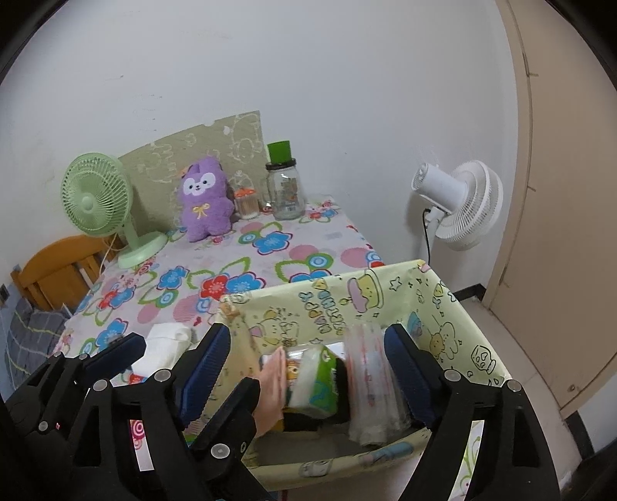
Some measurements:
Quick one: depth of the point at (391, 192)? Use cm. The z-distance from the camera to the point at (391, 192) is 72.7 cm.
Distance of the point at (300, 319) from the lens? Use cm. The camera is separated from the point at (300, 319) by 22.0 cm.
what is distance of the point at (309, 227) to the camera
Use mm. Relative to the camera, the point at (309, 227) sits at a depth of 520 mm.
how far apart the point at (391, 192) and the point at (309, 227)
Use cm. The point at (391, 192) and the point at (309, 227) sit about 37.9 cm from each other.
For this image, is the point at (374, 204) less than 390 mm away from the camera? No
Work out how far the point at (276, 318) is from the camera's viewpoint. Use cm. The camera is separated from the point at (276, 318) by 21.7 cm.
